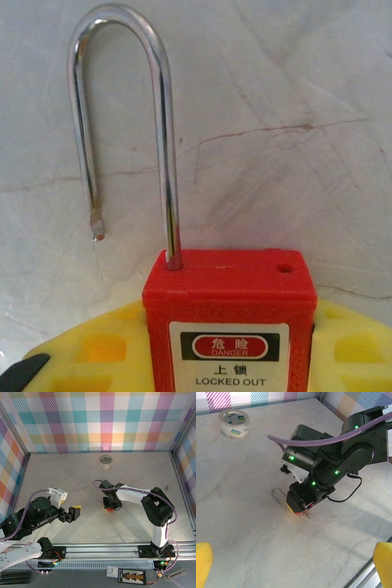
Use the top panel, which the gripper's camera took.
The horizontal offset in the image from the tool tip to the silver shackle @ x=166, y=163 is 15 millimeters left.
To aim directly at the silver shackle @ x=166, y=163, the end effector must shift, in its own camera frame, up.
